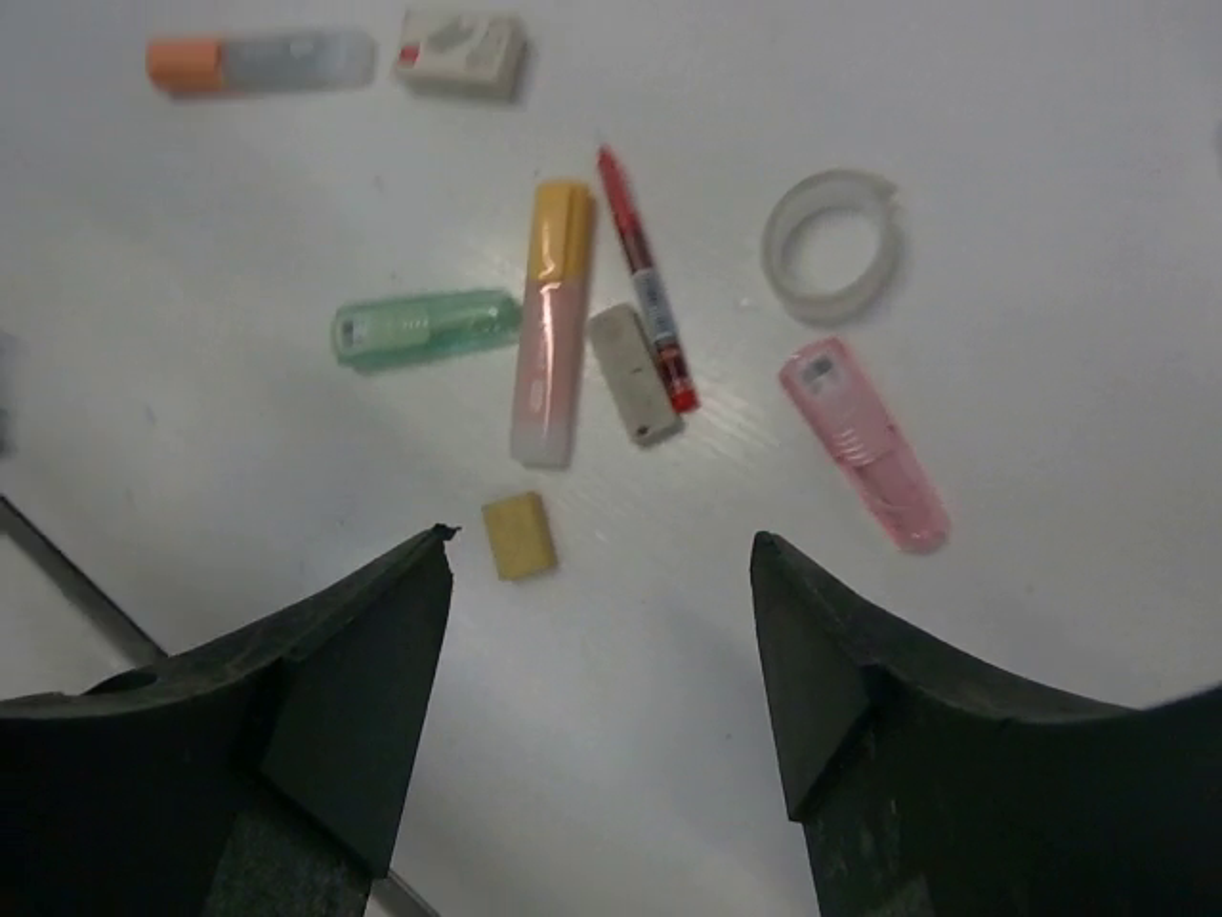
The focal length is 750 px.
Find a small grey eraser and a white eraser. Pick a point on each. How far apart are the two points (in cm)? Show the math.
Small grey eraser: pixel (632, 375), depth ≈ 29.5 cm
White eraser: pixel (461, 52), depth ≈ 31.9 cm
Gap in the image plane ≈ 15.9 cm
Depth gap = 31.9 - 29.5 = 2.4 cm
Total distance = √(gap in the image plane² + depth gap²) = √(15.9² + 2.4²) = 16.1 cm
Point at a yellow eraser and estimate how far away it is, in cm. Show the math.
Location: (520, 535)
Opposite edges: (510, 498), (529, 577)
Size in the image = √((529 - 510)² + (577 - 498)²) = 81 px
True size ≈ 3.3 cm
Distance = focal length · true size / size in the image = 750 · 3.3 / 81 = 30.6 cm
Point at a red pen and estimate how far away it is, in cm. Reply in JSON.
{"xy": [646, 277], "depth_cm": 30.0}
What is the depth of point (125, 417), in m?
0.366
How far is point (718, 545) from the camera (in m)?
0.293
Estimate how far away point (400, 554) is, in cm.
12.9
